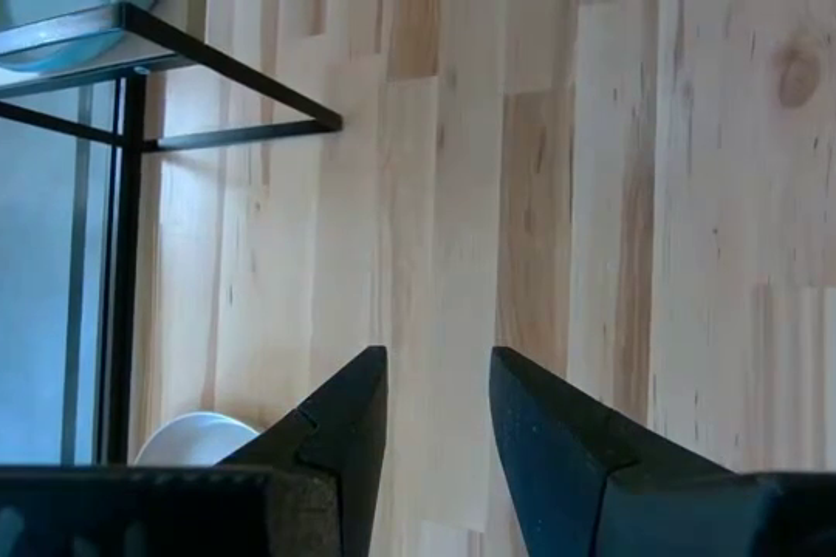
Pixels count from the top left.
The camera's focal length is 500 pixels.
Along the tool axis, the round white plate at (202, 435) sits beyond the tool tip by 23.4 cm.
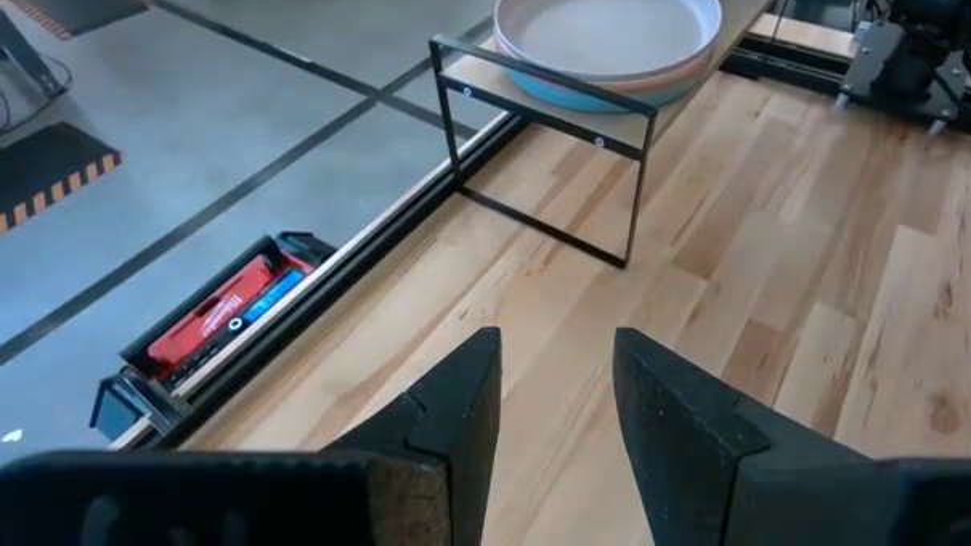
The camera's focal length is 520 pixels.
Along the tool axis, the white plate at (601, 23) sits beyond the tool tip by 39.5 cm.
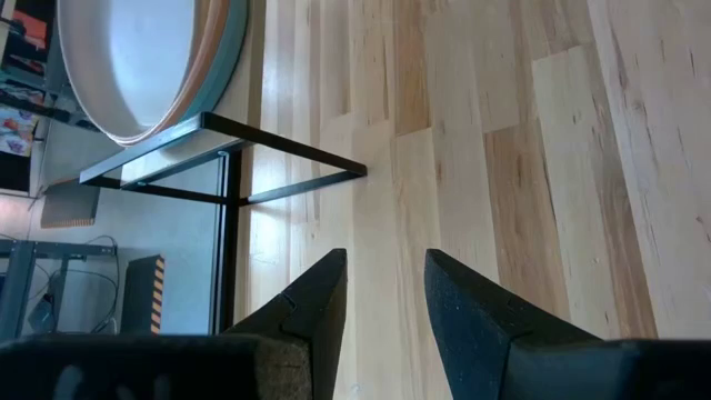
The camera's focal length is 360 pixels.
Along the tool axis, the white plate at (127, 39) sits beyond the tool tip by 25.8 cm.
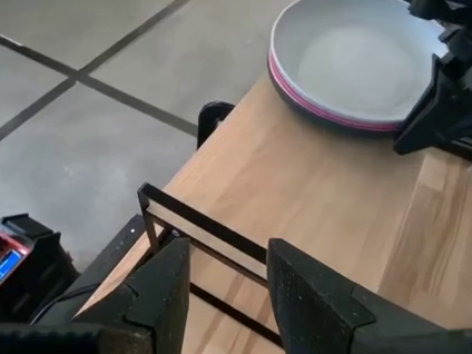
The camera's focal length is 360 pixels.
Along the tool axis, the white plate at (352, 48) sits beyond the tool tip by 35.0 cm.
